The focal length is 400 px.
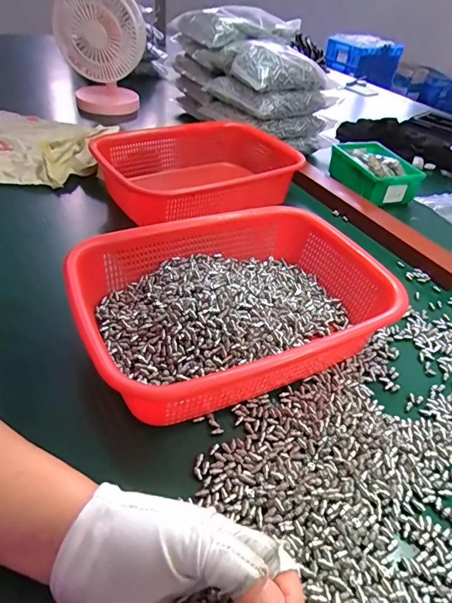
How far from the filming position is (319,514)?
274 mm

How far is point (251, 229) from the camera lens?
1.554 feet

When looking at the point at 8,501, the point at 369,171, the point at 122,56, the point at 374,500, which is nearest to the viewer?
the point at 8,501

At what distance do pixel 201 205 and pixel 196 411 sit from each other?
0.995ft

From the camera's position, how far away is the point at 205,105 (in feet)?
2.71

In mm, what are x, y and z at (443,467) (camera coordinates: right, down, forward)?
(173, 132, 318)

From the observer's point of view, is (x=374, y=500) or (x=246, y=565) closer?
(x=246, y=565)

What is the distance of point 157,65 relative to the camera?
47.81 inches

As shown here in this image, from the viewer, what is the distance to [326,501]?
278 millimetres

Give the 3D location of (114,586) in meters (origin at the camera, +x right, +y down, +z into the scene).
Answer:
(-0.053, 0.136, 0.191)

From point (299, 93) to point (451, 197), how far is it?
329 millimetres

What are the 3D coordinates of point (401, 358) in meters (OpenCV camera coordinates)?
(0.179, 0.058, 0.409)

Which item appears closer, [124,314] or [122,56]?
[124,314]

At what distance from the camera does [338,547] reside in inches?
10.33

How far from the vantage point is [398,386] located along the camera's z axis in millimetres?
379

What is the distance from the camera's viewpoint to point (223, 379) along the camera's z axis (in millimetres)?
278

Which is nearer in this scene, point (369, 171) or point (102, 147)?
point (102, 147)

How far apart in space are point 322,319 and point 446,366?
131 millimetres

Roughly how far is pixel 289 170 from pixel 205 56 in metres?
0.34

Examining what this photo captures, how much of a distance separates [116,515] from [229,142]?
662 mm

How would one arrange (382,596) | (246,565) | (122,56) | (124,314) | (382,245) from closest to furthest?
(246,565), (382,596), (124,314), (382,245), (122,56)

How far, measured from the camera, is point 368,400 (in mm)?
359

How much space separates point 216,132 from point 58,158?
26.7cm
